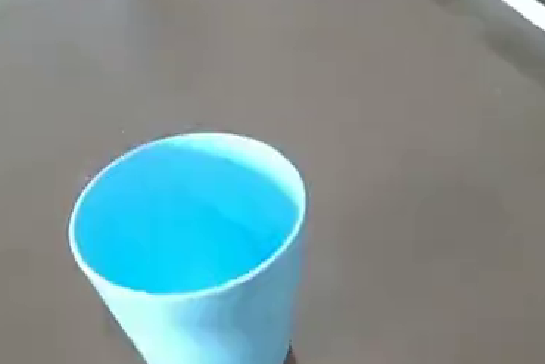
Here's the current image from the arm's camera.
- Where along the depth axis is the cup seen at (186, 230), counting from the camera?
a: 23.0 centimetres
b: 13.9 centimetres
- a
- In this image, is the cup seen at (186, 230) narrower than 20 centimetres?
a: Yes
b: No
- a
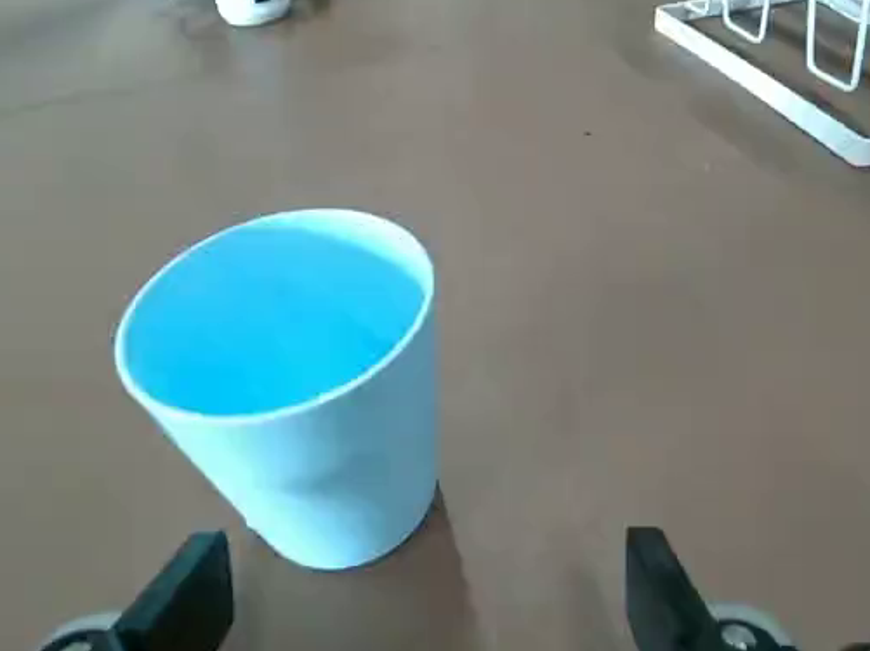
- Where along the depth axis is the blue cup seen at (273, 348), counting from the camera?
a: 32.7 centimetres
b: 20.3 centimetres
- b
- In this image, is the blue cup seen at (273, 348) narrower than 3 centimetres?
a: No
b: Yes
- a
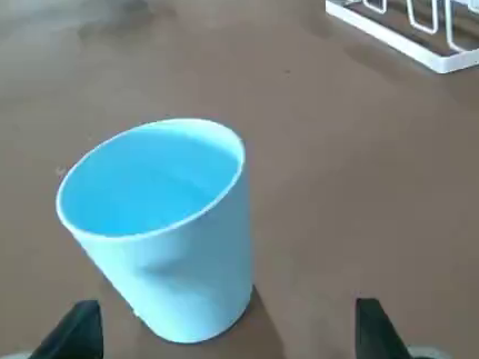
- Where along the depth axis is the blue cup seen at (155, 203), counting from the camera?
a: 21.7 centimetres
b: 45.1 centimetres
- a
